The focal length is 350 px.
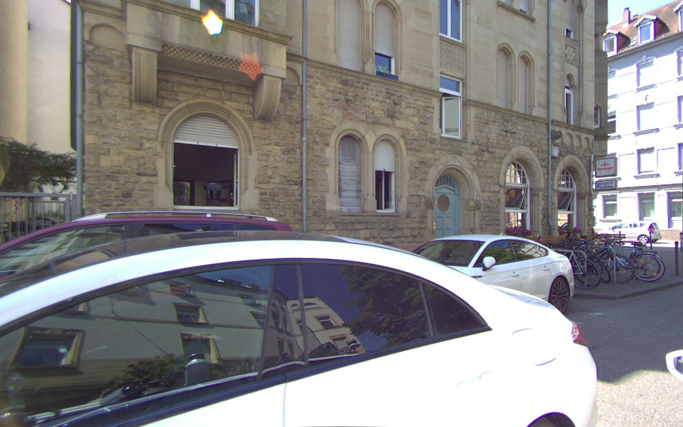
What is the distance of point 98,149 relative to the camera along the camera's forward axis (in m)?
6.66

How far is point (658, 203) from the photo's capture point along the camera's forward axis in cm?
2853

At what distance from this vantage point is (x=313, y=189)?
8968 mm

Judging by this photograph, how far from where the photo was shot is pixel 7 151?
34.6ft

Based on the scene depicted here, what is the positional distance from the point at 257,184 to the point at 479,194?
781 cm

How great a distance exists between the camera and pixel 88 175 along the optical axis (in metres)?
6.56

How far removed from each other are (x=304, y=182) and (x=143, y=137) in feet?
11.8

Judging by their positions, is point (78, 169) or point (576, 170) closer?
point (78, 169)

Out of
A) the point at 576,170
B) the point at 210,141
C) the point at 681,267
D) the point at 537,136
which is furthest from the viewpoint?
the point at 576,170

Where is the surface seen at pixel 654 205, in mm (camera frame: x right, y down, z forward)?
(25482, -867, 28728)

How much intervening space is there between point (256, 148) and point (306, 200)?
1.70 metres

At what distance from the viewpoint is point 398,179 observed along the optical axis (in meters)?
10.4

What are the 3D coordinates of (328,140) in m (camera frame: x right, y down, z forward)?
(-0.42, -1.90, 9.17)

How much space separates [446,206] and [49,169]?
1312cm

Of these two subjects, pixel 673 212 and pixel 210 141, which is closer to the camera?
pixel 210 141

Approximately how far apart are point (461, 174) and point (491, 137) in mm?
1971

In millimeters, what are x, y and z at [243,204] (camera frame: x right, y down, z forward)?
(-2329, -270, 8086)

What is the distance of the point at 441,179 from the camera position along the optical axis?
466 inches

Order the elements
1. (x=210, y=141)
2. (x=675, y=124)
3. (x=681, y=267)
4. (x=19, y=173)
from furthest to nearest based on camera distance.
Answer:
(x=675, y=124), (x=681, y=267), (x=19, y=173), (x=210, y=141)

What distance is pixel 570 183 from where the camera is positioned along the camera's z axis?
51.9 ft

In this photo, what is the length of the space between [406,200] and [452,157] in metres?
2.47

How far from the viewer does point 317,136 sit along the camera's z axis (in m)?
9.00

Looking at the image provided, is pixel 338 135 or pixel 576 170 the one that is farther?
pixel 576 170
